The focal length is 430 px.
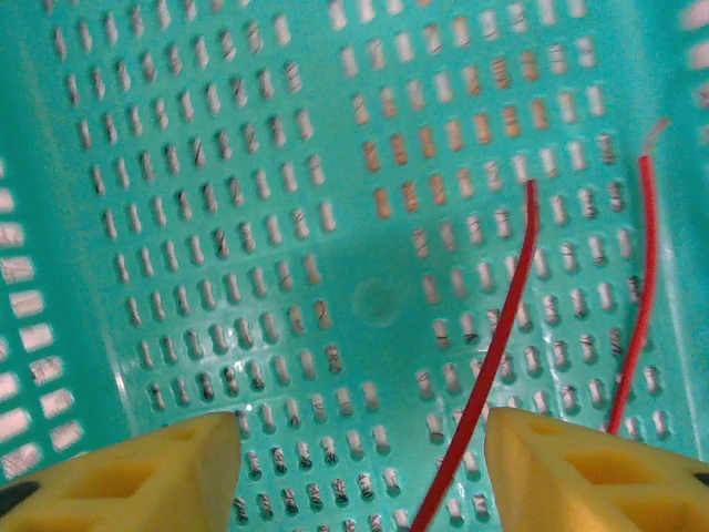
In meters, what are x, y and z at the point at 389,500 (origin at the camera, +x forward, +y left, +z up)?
(0.147, -0.011, -0.080)

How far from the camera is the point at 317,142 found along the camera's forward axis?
137mm

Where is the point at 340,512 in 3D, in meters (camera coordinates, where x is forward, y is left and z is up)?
(0.148, 0.006, -0.085)

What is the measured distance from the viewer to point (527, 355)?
0.14m

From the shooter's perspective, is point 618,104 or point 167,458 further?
point 618,104

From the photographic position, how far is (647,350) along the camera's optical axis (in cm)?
13.7

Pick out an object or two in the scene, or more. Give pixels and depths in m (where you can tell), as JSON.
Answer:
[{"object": "basket floor", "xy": [277, 144], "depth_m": 0.138}, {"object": "red cable", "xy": [499, 345]}]

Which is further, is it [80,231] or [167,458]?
[80,231]

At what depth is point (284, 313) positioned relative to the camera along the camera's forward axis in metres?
0.14

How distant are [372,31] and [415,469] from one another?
142mm

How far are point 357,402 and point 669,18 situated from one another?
0.15 metres

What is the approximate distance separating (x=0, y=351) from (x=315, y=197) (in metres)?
0.10

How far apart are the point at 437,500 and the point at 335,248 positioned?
9.2cm

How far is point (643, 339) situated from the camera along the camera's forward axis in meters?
0.14

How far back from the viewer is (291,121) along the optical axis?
0.449 ft

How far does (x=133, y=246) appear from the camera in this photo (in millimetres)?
143

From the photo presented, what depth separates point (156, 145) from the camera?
0.458 ft
